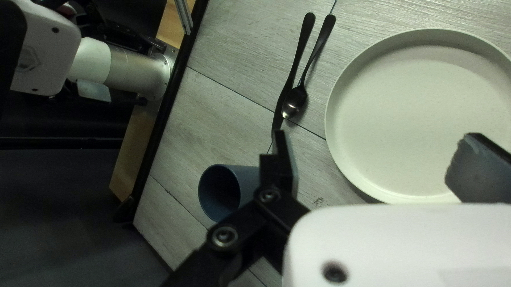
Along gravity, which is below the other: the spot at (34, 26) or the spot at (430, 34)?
The spot at (430, 34)

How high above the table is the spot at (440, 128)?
0mm

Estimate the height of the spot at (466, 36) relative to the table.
18mm

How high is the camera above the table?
484mm

